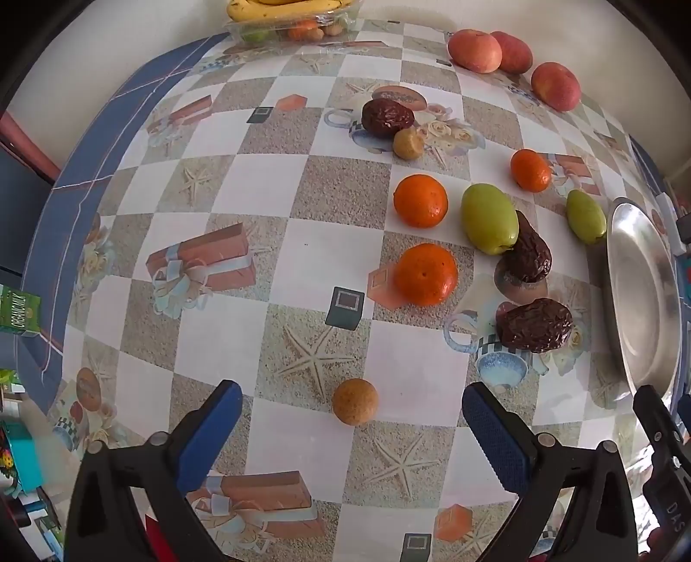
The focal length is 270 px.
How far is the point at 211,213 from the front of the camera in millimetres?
176

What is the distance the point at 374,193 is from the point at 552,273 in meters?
0.156

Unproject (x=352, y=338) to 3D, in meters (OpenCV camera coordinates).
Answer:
(0.002, 0.021, 0.159)

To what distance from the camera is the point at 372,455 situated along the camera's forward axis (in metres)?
0.146

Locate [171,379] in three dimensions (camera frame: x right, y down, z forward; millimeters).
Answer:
(-128, 54, 154)

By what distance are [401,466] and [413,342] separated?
0.081 metres

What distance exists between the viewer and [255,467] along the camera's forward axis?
14.3 cm

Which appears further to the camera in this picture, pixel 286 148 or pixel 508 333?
pixel 286 148

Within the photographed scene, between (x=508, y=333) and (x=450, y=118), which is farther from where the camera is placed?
(x=450, y=118)

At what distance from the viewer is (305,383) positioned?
155mm

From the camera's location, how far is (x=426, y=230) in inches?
6.80

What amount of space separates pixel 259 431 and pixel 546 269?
21.6cm

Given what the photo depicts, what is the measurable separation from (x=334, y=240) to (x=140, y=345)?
0.557 ft

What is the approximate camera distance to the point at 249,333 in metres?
0.160

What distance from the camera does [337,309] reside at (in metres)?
0.162

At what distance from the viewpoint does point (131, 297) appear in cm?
16.4

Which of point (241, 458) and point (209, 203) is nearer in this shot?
point (241, 458)
